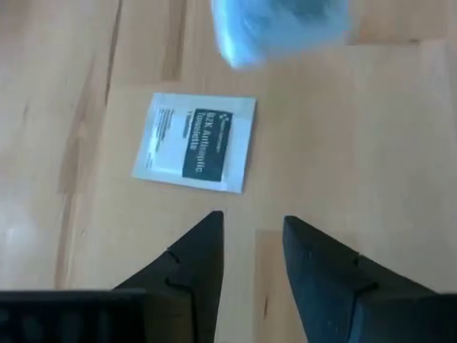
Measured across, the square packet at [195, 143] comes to 57 mm.
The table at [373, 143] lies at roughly 139 mm from the camera.
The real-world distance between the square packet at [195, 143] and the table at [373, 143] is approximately 84 mm.
